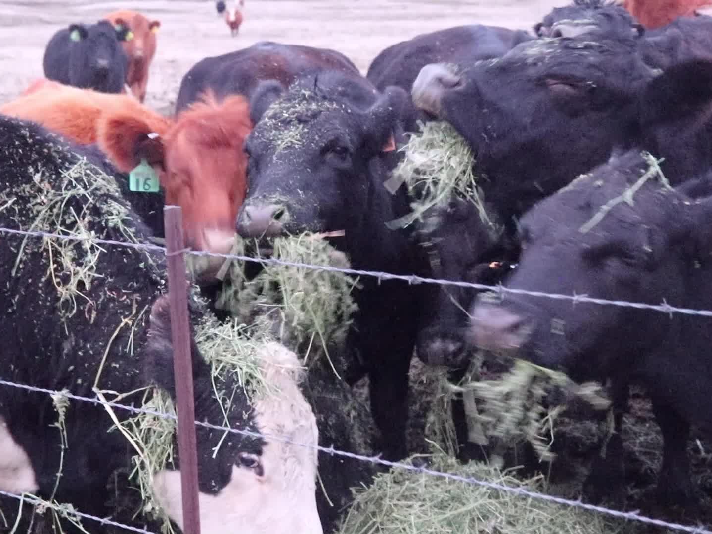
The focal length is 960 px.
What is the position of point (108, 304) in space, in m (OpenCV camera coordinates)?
(-0.92, 0.14, 3.54)

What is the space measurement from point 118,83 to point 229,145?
890 cm

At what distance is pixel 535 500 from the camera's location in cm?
422

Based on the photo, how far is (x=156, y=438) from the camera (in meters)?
3.16

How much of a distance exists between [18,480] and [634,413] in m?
3.61

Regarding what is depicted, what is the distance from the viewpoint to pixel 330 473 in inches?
163

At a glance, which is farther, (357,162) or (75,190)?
(357,162)

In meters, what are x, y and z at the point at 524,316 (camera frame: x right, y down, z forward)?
(0.53, 0.16, 3.02)

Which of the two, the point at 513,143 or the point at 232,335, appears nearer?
the point at 232,335

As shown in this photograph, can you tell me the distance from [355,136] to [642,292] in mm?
1835

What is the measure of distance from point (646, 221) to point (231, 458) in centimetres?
157

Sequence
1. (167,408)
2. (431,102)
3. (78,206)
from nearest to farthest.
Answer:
1. (167,408)
2. (78,206)
3. (431,102)

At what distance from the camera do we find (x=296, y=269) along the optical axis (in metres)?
4.22

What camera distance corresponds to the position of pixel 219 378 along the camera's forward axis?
3.20 metres

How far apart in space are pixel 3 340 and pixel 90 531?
40.1 inches

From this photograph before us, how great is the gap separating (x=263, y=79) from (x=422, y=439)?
2501mm

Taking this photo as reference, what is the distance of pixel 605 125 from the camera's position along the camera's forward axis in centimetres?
419

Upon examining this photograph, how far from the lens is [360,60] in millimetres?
22387

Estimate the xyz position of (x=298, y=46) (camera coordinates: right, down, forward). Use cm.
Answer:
(-44, -169, 736)

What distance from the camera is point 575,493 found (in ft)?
15.6

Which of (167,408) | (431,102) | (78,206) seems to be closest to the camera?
(167,408)

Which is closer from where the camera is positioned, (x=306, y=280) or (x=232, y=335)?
(x=232, y=335)

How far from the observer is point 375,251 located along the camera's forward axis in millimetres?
4822
